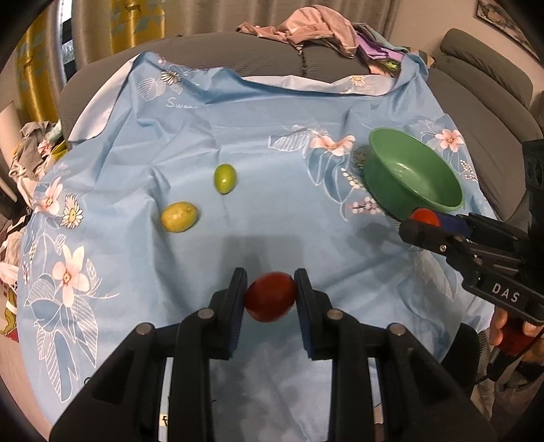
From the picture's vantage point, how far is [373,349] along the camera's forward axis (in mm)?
62

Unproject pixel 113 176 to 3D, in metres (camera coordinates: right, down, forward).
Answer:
(-0.258, -0.073, 0.258)

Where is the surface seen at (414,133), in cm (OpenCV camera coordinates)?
(48.9, -30.6, 55.0)

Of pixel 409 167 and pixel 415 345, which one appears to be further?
pixel 409 167

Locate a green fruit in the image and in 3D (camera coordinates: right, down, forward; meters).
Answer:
(224,178), at (-0.065, -0.059, 0.272)

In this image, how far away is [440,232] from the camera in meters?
0.107

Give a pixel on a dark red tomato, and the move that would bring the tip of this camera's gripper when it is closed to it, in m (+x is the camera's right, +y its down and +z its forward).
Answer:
[270, 300], offset (-0.001, 0.004, -0.031)

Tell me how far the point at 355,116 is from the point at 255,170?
0.346 meters

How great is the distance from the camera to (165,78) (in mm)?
385

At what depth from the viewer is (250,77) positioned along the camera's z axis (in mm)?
469

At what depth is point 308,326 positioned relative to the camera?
7.5cm

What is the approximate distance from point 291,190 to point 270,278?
219mm

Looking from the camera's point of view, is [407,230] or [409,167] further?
[409,167]

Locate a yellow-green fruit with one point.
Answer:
(180, 216)

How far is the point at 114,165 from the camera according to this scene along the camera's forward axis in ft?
0.861

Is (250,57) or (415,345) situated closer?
(415,345)

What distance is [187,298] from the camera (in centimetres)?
19.5

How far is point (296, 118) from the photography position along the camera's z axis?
444 mm

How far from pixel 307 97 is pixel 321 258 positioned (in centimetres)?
52.8

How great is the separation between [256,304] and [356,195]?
0.764ft

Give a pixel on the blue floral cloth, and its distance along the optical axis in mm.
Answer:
[272,143], 331 mm
